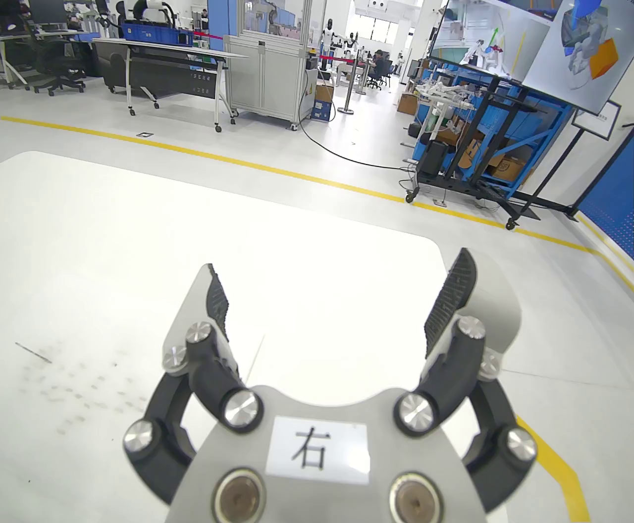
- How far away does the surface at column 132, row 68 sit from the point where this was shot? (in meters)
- Approximately 2.47 m
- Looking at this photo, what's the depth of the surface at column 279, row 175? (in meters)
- Approximately 2.11 m
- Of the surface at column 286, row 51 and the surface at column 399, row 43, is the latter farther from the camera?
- Yes
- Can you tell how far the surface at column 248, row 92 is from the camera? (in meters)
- Approximately 2.88 m
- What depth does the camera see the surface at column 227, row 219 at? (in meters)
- Approximately 0.44 m
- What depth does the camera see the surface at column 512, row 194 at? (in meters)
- Approximately 2.60 m
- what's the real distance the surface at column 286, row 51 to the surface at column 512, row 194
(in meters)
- Approximately 3.01 m
